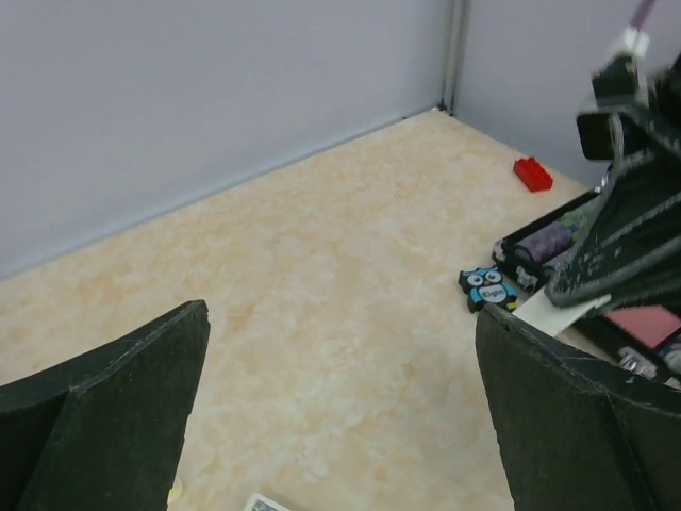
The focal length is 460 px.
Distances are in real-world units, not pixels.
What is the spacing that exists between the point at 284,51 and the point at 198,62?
137 mm

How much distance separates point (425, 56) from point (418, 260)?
1.536 feet

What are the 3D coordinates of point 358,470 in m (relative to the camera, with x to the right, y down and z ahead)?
(0.016, 0.194, 0.414)

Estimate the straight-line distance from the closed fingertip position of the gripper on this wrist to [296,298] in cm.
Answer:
42.4

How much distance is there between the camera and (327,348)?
51.0cm

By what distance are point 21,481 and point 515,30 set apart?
0.869m

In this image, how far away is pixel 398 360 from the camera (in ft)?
1.622

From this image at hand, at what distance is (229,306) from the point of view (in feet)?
1.852

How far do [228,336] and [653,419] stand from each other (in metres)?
0.501

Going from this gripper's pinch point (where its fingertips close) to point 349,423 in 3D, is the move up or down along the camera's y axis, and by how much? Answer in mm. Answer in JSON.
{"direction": "down", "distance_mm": 144}

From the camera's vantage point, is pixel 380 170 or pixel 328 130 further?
pixel 328 130

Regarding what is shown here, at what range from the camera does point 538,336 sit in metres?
0.111

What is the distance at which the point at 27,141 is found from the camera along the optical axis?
56.2cm

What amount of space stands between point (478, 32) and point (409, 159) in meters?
0.273

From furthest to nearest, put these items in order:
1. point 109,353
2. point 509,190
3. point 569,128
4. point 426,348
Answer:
point 569,128 → point 509,190 → point 426,348 → point 109,353

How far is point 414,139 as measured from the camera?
0.826 meters

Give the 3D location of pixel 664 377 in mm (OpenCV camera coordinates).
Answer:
(303, 114, 427)

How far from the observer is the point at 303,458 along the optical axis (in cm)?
42.4

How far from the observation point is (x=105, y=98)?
58.8 centimetres

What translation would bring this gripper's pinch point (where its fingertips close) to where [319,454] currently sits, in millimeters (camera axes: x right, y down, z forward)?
(-18, 165, 276)

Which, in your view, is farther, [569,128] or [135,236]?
[569,128]

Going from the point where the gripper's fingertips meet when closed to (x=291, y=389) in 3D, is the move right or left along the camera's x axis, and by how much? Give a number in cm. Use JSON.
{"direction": "left", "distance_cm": 5.0}

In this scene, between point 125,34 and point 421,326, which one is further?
point 125,34

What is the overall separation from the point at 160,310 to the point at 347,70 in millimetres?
502

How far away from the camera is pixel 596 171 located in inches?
28.06

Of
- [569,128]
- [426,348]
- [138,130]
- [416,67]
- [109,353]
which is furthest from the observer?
[416,67]

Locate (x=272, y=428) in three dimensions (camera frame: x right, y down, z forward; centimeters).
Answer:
(-6.6, 16.9, 44.7)
